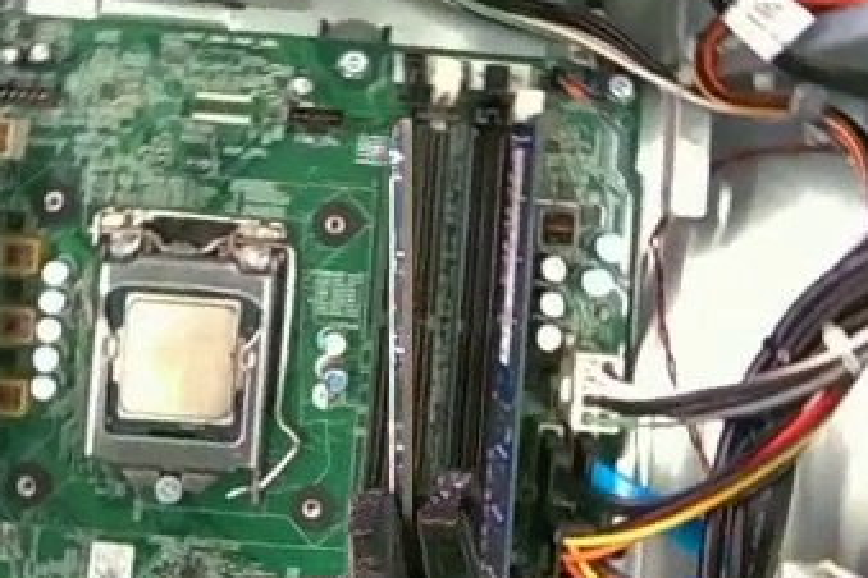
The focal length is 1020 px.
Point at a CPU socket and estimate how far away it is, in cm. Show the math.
Position in the image: (198, 290)
Opposite edges: (185, 487), (195, 216)
Size in pixels = sqrt((195 - 185)**2 + (487 - 216)**2) = 271 px
True size ~ 7.0 cm
Distance = focal length * true size / size in pixels = 1020 * 7.0 / 271 = 26.3 cm
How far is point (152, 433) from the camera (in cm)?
26.2
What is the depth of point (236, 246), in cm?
26.9
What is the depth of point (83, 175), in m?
0.27
